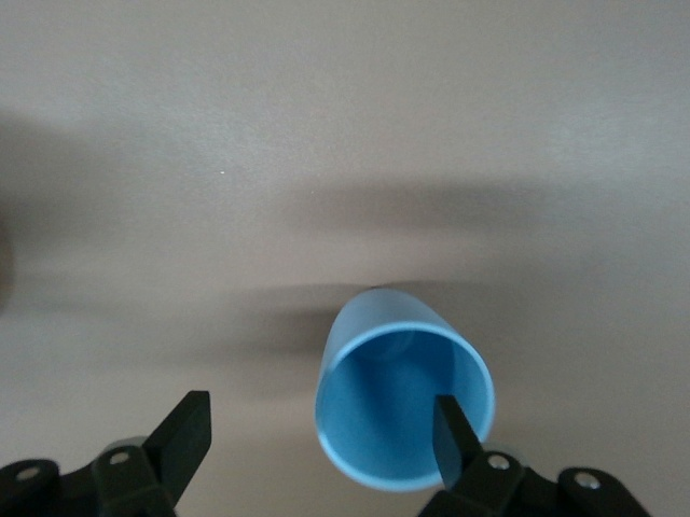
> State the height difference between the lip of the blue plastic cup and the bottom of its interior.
10.8 centimeters
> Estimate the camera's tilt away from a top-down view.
11°
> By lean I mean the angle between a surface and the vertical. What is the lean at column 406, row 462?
2°
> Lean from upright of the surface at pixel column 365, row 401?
2°
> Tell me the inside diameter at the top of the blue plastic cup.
6.9 centimeters
